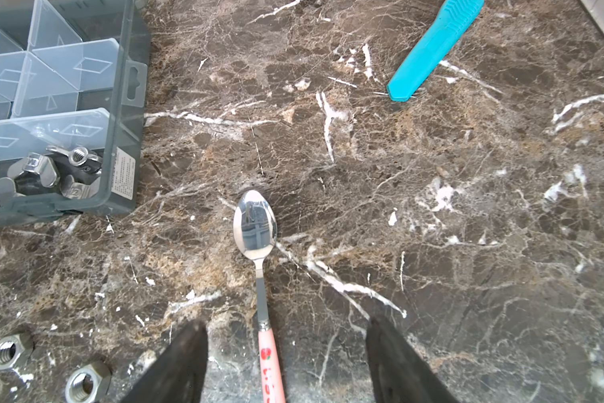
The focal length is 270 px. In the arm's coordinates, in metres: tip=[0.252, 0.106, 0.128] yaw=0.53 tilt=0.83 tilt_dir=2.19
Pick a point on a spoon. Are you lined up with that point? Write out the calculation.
Spoon: at (255, 227)
Spot straight below the gripper: (300, 305)
Offset right in the picture ~ -0.032 m
Offset up in the picture ~ 0.052 m
Picture right, in the arm's axes = (cos(yaw), sin(yaw)) = (cos(0.53), sin(0.53)) = (0.863, 0.506)
Picture up, in the arm's axes = (-sin(yaw), cos(yaw)) = (-0.506, 0.863)
Move = offset right * picture right + offset up * picture up = -0.032 * (0.863, 0.506) + 0.052 * (-0.506, 0.863) = (-0.054, 0.029) m
Goal = tip + move = (0.252, 0.106) + (-0.054, 0.029) = (0.198, 0.135) m
Length of the move = sqrt((-0.054)**2 + 0.029**2) = 0.061 m
Lined up (within 0.02 m)? 0.061 >= 0.02, so no
